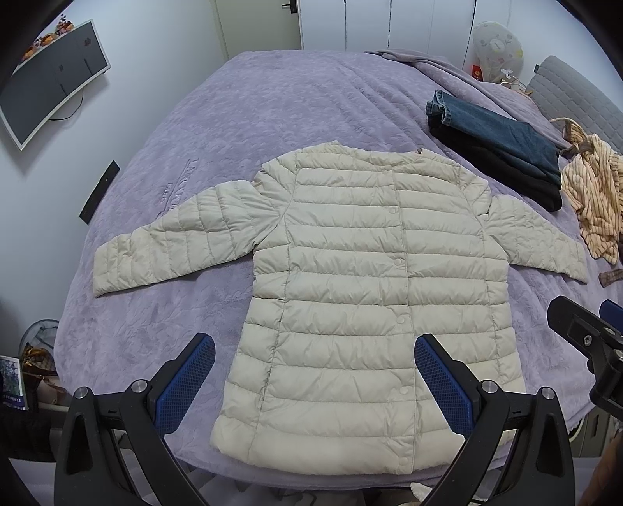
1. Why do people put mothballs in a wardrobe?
To keep moths off clothes
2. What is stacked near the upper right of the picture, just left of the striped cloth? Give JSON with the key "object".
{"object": "folded dark blue and black clothes"}
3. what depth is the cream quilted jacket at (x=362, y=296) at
About 290 mm.
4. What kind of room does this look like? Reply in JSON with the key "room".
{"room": "bedroom"}
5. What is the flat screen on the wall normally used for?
It is normally used for watching shows, films and other video.
